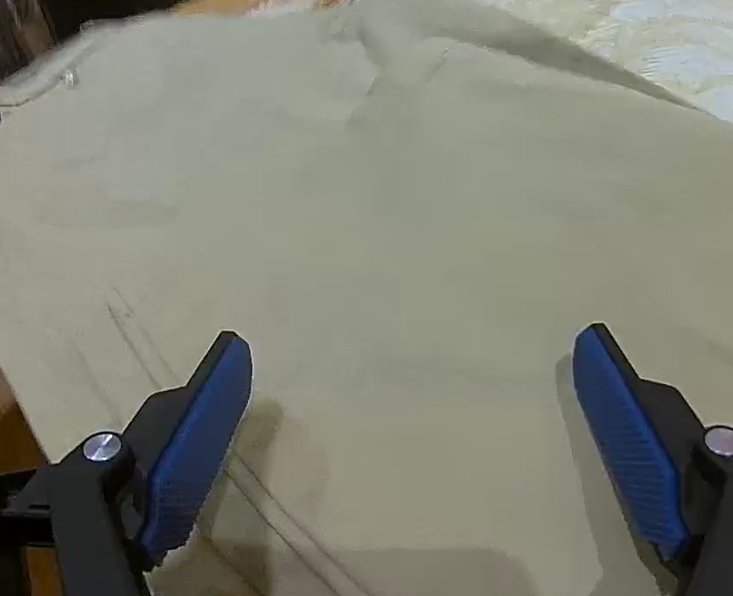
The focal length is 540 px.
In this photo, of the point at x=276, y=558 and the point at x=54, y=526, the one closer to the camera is the point at x=54, y=526.
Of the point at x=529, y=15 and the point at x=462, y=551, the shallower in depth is the point at x=462, y=551.
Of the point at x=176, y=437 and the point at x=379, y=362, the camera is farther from the point at x=379, y=362.
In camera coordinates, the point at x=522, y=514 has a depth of 0.10 meters.
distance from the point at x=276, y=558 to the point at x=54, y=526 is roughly 0.05 meters
